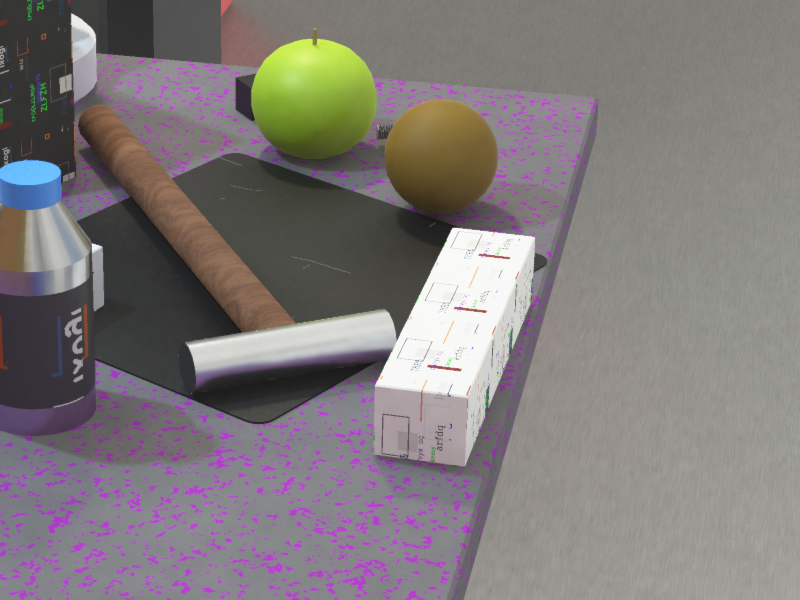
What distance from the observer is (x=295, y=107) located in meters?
1.592

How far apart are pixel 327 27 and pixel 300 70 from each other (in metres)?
2.515

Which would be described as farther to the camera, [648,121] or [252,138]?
[648,121]

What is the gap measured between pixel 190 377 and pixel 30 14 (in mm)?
291

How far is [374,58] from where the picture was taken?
3.979 m

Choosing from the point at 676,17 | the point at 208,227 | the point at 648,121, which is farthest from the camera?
the point at 676,17

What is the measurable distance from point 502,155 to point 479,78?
2.282 m

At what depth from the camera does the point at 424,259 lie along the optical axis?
1.506m

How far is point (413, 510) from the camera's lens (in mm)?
1259

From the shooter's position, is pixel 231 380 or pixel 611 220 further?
pixel 611 220

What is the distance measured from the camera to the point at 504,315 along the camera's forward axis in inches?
53.72

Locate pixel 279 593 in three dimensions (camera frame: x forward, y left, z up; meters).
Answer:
(1.190, 0.054, -0.131)

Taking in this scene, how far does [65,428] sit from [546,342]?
1867mm

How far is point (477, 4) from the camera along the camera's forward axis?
4.203 meters

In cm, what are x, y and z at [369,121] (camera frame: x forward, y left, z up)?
(161.9, 1.9, 10.9)

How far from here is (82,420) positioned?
1324 mm

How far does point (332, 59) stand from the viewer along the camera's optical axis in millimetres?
1601
